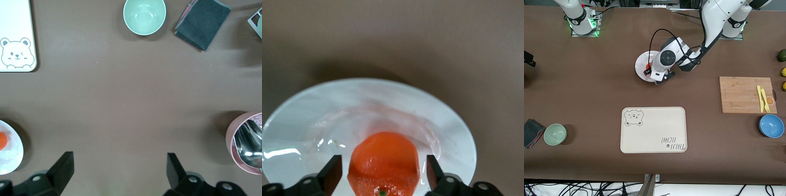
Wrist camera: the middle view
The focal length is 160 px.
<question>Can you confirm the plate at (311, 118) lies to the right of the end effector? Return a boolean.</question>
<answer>False</answer>
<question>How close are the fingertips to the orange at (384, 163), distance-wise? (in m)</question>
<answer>0.031m.</answer>
